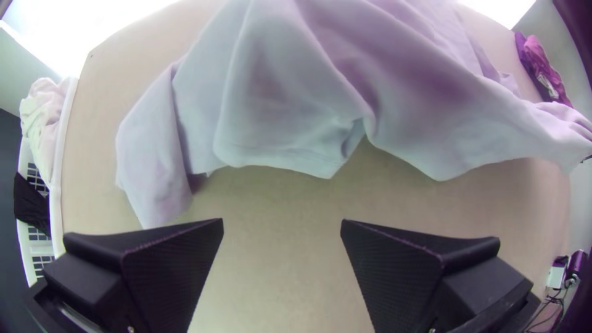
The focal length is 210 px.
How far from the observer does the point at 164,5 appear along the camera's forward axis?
0.236m

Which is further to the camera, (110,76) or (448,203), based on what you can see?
(110,76)

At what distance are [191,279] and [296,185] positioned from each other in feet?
0.377

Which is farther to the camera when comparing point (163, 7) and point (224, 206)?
point (163, 7)

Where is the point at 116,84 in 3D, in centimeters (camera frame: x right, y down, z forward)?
(-22.5, -11.7, 20.9)

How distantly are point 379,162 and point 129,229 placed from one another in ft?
0.825

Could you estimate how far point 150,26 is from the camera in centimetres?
22.7

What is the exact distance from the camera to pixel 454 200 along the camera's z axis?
16.2cm

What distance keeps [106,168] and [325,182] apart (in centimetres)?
24.2

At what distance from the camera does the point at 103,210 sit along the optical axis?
0.585 ft

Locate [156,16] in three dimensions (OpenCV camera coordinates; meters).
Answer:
(-0.202, -0.250, 0.231)

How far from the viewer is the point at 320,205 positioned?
169 millimetres

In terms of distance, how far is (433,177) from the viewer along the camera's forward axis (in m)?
0.159

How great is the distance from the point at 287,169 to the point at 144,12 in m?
0.380

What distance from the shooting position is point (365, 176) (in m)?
0.171

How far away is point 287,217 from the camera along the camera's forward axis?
16.9cm

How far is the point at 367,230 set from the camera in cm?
8.2

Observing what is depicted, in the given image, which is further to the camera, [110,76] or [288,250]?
[110,76]

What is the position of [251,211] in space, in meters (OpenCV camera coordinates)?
(-0.024, 0.033, 0.171)

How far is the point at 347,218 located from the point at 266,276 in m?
0.082

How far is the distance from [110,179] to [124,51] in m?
0.202
